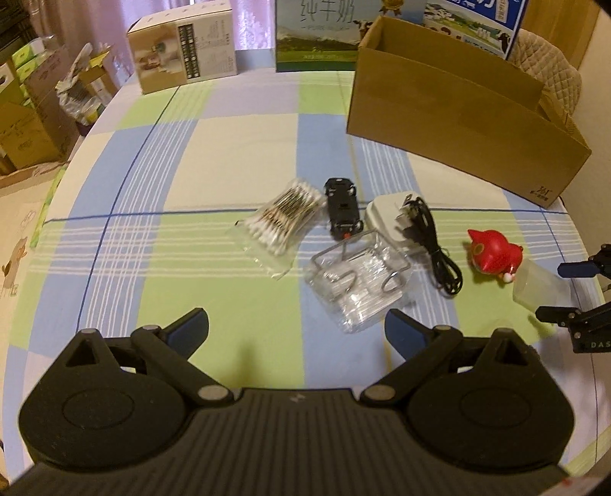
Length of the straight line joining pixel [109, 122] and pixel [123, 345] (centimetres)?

About 45.8 cm.

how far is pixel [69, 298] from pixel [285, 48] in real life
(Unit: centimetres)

About 48.3 cm.

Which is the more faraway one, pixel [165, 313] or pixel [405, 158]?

Pixel [405, 158].

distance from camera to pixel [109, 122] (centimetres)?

About 37.3 cm.

